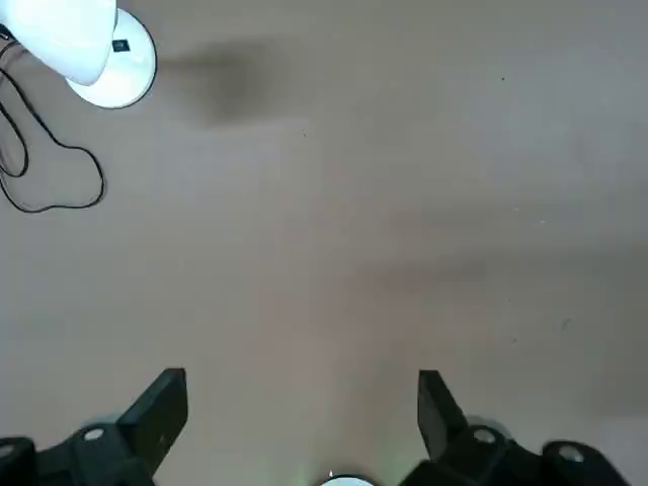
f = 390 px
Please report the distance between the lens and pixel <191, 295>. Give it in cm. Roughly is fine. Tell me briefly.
The depth at pixel <191, 295> is 65 cm.
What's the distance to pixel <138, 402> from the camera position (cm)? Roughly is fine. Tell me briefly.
Looking through the camera, pixel <138, 402> is about 12 cm away.
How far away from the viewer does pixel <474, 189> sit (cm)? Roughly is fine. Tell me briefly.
The distance from the camera to pixel <474, 189> is 60 cm.
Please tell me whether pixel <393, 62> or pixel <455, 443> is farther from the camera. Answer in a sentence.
Checking pixel <393, 62> against pixel <455, 443>, the farther from the camera turns out to be pixel <393, 62>.
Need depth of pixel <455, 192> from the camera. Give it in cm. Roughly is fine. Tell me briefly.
The depth of pixel <455, 192> is 60 cm.
